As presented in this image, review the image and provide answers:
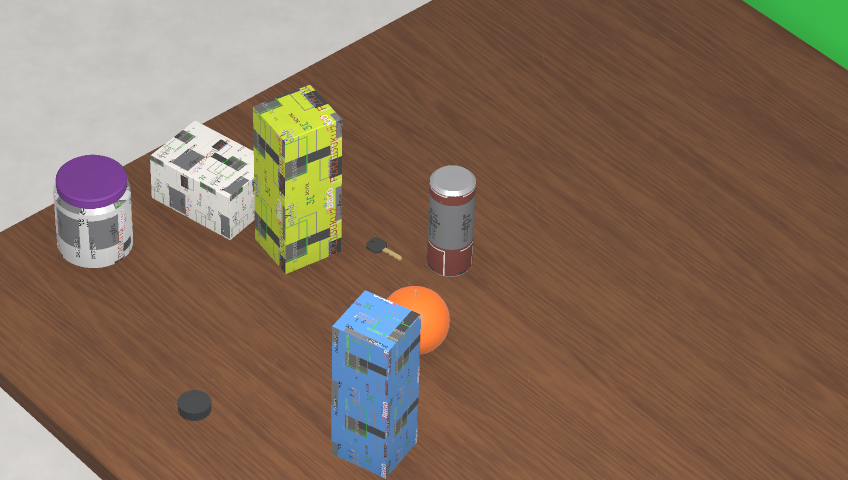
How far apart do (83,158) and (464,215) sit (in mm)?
448

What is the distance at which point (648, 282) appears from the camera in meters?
3.762

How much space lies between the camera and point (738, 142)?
395.0cm

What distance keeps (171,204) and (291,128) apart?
0.861 ft

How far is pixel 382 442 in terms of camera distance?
11.433 feet

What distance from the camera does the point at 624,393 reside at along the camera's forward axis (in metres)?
3.626

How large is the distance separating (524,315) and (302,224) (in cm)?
27.7

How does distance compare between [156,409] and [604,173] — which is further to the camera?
[604,173]

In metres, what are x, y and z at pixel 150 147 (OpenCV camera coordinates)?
(-0.450, -0.152, 5.303)

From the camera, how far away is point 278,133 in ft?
11.899

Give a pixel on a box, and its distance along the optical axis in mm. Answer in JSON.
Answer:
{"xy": [375, 383], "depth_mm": 3431}

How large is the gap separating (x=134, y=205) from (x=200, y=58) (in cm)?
165.8

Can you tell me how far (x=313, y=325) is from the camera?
3.695 meters

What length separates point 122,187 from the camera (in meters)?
3.702

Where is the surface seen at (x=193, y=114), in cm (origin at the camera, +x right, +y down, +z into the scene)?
(-38.4, -20.9, 536.7)

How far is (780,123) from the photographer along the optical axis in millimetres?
3978

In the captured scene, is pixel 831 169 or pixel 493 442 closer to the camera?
pixel 493 442
